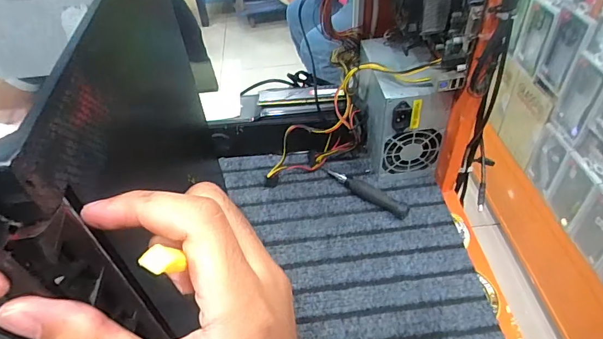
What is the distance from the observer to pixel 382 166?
0.57 metres

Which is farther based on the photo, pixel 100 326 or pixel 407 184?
pixel 407 184

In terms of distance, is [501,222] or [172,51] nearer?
[172,51]

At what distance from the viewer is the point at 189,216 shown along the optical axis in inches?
5.99

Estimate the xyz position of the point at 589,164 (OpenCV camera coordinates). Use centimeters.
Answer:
(64.6, -1.1, 91.1)

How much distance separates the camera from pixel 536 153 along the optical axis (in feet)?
3.62

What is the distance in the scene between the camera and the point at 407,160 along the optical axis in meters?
0.57

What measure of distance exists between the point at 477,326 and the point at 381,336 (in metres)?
0.10

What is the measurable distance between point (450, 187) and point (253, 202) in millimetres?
278

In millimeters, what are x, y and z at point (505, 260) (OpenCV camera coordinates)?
(699, 313, 1395)

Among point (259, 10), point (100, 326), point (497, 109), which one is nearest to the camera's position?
point (100, 326)

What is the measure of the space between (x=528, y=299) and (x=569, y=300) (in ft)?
0.96

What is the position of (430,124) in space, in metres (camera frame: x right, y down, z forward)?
(0.165, -0.058, 0.523)

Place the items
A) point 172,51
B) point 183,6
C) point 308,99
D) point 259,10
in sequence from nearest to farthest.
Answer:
point 172,51
point 308,99
point 183,6
point 259,10

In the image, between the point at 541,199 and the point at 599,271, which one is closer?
the point at 599,271

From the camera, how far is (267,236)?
54.0cm

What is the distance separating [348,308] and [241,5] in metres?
2.51

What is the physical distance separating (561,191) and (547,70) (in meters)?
0.30

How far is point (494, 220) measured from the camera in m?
1.43

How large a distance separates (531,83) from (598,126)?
0.26 metres

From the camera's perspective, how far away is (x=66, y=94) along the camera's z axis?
0.531 feet

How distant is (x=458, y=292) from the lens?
46.7cm

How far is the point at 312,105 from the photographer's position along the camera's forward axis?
587 mm
